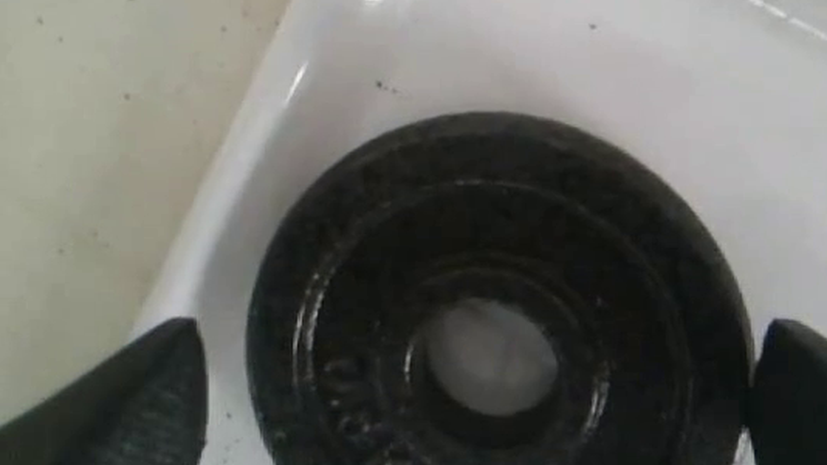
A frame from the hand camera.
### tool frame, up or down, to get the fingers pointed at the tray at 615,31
Shift up.

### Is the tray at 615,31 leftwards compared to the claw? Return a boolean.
false

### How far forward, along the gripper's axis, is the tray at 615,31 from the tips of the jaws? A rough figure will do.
Still 0.03 m.

